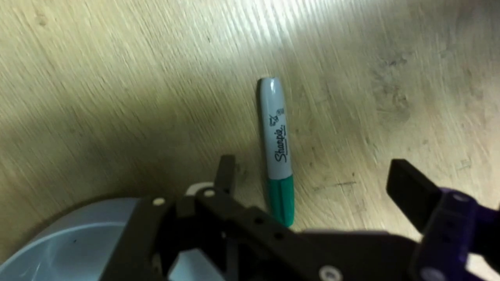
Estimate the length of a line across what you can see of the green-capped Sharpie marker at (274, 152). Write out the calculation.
True span: about 2.0 cm
Edge pixels: (265, 153), (289, 151)
Span in the image = sqrt((289 - 265)^2 + (153 - 151)^2) = 24 px
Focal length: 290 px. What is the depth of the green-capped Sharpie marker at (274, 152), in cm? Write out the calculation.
Depth = focal length * true span / span in the image = 290 * 2.0 / 24 = 24.2 cm
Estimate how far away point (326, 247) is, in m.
0.089
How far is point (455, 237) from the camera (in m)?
0.086
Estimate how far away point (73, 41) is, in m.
0.206
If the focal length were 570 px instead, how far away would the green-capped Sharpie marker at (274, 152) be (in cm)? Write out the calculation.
Depth = focal length * true span / span in the image = 570 * 2.0 / 24 = 47.5 cm
